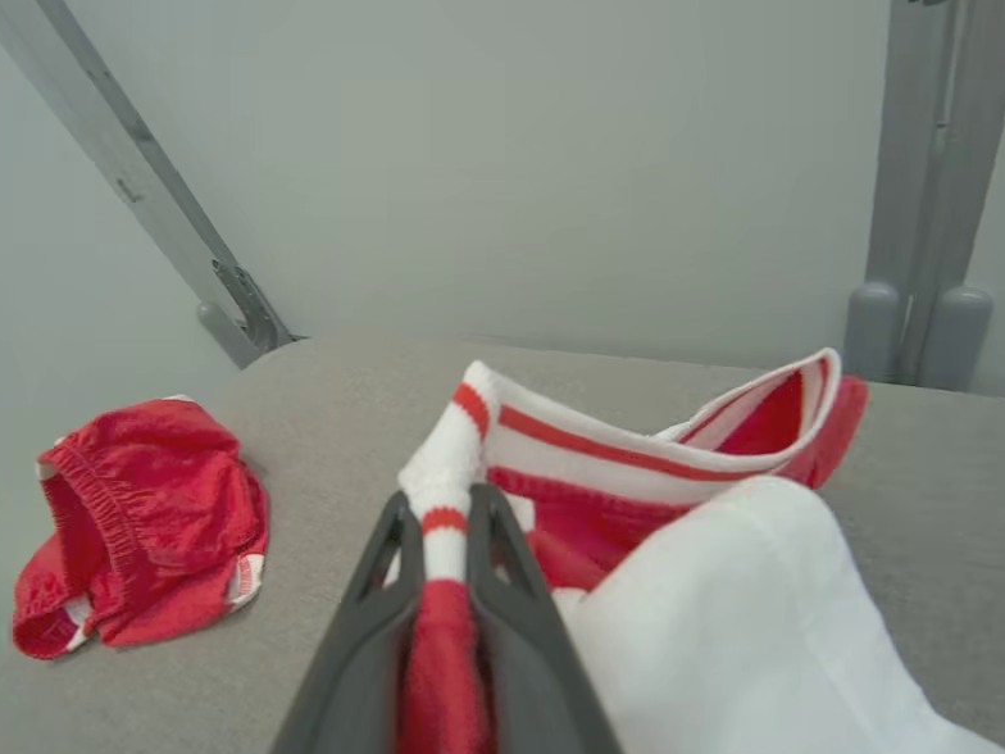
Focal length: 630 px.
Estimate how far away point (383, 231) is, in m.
0.853
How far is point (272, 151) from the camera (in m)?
0.854
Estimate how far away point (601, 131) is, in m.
0.585
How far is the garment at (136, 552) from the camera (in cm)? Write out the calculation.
Actual size: about 15.6 cm
Opposite edges: (114, 410), (151, 642)
Apparent size = sqrt((151 - 114)^2 + (642 - 410)^2) = 235 px
Distance = focal length * actual size / apparent size = 630 * 15.6 / 235 = 41.8 cm
